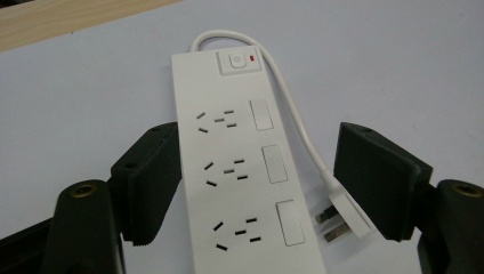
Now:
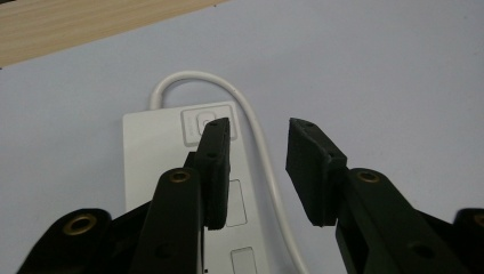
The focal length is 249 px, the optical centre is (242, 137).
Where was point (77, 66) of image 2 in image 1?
[130, 30]
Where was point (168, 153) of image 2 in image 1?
[208, 80]
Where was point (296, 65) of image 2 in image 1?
[306, 26]
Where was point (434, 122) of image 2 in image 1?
[427, 66]
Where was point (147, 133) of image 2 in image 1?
[191, 66]
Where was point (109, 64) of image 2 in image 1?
[154, 28]
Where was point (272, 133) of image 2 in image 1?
[288, 74]
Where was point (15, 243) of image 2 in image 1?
[92, 151]
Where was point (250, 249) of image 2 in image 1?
[277, 145]
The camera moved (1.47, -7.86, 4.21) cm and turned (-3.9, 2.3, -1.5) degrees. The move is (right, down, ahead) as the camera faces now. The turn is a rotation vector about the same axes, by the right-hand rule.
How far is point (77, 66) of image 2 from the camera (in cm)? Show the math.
In image 1: (130, 30)
Lens distortion: small
Without the rotation = (130, 30) rotated by (3.9, -2.3, 1.5) degrees = (117, 4)
Parallax in y = 4 - 66 = -62 px
Pixels from centre = 4 - 137 = -133 px
Depth = (focal length * move down - pixels from centre * move ahead) / parallax = (249 * (-7.86) - (-133) * 4.21) / (-62) = (-1957.14 - (-559.93)) / (-62) = -1397.21 / (-62) = 22.5 cm
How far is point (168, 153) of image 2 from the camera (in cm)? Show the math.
In image 1: (208, 80)
Lens distortion: small
Without the rotation = (208, 80) rotated by (3.9, -2.3, 1.5) degrees = (199, 60)
Parallax in y = 60 - 153 = -93 px
Pixels from centre = 60 - 137 = -77 px
Depth = (focal length * move down - pixels from centre * move ahead) / parallax = (249 * (-7.86) - (-77) * 4.21) / (-93) = (-1957.14 - (-324.17)) / (-93) = -1632.97 / (-93) = 17.6 cm
